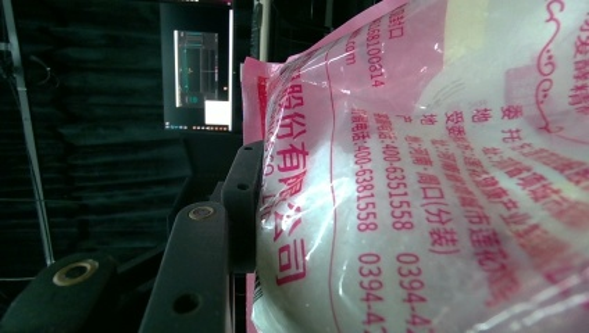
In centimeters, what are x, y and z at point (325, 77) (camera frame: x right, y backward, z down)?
(1.2, -11.3, -3.4)

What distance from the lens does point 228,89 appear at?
1896mm

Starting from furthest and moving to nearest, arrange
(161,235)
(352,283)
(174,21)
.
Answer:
1. (161,235)
2. (174,21)
3. (352,283)

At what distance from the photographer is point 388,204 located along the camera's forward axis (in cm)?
7.4

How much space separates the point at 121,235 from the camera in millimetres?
2369

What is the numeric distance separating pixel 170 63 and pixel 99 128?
81.0 centimetres

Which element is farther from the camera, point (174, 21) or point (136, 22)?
point (136, 22)

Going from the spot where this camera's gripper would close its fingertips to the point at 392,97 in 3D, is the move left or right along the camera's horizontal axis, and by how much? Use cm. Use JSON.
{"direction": "right", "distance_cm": 2.6}

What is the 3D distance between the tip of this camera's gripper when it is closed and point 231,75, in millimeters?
1901

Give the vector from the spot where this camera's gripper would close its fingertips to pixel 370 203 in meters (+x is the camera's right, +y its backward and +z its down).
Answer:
(0.009, 0.037, 0.007)

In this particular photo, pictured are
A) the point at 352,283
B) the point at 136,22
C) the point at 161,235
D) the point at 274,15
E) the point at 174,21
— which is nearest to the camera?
the point at 352,283

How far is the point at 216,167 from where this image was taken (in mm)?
2008

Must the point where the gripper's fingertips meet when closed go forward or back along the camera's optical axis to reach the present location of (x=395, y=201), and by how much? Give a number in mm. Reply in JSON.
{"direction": "back", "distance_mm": 37}

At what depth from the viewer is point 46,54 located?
6.691 feet

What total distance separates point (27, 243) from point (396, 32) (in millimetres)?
3222

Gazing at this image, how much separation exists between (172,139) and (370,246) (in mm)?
2301

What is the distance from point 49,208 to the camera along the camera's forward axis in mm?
2312

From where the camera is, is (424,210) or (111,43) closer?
(424,210)

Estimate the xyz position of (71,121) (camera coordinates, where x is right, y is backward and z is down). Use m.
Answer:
(-1.611, -2.159, -0.329)

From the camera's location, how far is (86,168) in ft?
7.357

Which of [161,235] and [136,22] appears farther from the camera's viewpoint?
[161,235]

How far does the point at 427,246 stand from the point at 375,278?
0.014m

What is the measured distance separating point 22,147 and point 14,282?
1.145 m

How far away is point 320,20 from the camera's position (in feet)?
4.890

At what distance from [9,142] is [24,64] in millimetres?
579

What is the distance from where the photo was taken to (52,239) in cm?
237.3

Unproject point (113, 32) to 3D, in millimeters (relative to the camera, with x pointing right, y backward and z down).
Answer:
(-1227, -2022, -910)
